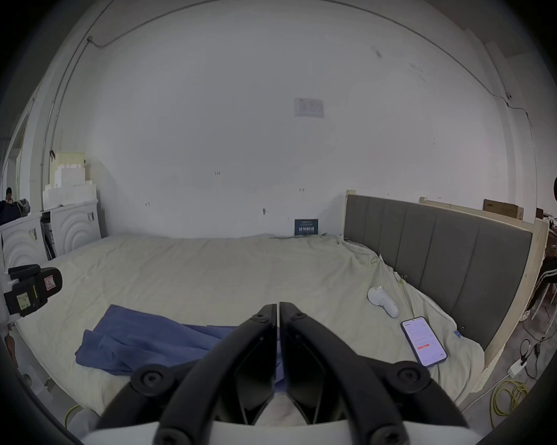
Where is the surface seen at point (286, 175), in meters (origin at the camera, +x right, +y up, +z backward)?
(0.059, 0.334, -1.240)

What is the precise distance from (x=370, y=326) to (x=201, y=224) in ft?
4.069

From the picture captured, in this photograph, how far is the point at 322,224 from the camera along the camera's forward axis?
1.314 meters

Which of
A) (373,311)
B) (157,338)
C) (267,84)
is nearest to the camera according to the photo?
(157,338)

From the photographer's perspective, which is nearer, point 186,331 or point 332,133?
point 186,331

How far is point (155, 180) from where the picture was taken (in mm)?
1193

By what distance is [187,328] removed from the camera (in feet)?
1.231

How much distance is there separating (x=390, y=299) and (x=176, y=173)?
1.475 m

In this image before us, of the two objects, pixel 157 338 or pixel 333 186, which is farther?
pixel 333 186

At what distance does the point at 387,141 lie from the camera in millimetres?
1203

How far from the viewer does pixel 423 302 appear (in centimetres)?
38.3

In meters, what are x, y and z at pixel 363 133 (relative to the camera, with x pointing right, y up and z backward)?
(0.659, 0.703, -1.191)

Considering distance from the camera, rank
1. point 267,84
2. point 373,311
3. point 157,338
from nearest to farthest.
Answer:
1. point 157,338
2. point 373,311
3. point 267,84

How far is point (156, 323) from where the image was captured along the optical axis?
364 mm

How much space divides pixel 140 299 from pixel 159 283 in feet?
0.398

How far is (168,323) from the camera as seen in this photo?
37.7cm

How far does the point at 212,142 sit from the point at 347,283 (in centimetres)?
123.4

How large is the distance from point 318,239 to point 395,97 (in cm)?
146.7

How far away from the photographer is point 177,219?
49.49 inches

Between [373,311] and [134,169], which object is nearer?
[373,311]

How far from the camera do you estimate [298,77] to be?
109.4 centimetres

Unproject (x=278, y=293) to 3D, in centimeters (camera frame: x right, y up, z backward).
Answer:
(0.1, -23.1, -55.6)

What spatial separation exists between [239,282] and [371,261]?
561 millimetres
